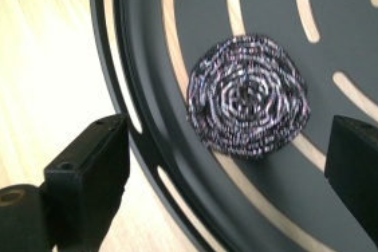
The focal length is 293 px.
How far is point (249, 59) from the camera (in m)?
0.133
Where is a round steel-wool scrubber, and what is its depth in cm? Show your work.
Position in the image: (248, 95)
Edge pixels: (213, 46), (275, 149)
Apparent size = √((275 - 213)² + (149 - 46)²) = 120 px
Physical size ≈ 5.6 cm
Distance from the camera = focal length × physical size / apparent size = 293 × 5.6 / 120 = 13.7 cm
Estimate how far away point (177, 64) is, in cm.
17.8
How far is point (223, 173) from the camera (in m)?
0.170
